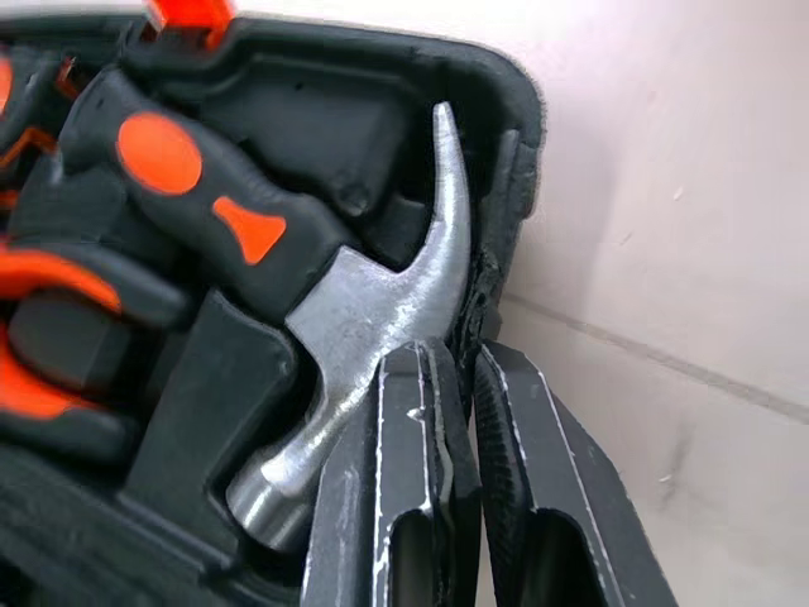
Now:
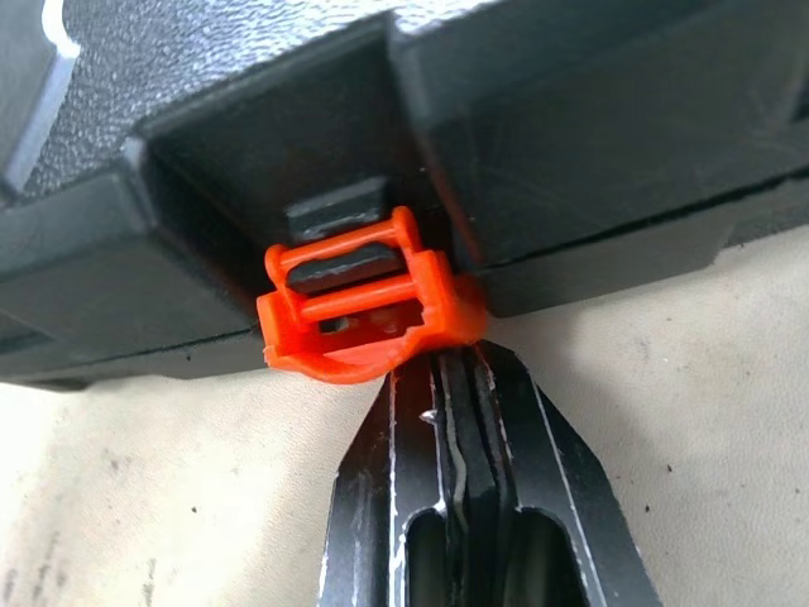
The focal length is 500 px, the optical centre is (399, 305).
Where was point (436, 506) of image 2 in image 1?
moved
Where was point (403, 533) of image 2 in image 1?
moved
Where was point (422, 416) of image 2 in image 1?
on the gripper
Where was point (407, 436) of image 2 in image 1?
on the gripper
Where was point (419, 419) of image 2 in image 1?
on the gripper
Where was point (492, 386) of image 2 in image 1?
on the gripper
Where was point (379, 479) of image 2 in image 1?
on the gripper
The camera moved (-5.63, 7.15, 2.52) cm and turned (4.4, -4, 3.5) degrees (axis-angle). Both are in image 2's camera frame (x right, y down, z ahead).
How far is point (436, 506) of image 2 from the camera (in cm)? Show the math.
In image 1: it moved, so can't triangulate
Depth by eye ≈ 5.8 cm
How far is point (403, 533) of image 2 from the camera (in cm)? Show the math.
In image 1: it moved, so can't triangulate
Depth by eye ≈ 5.6 cm
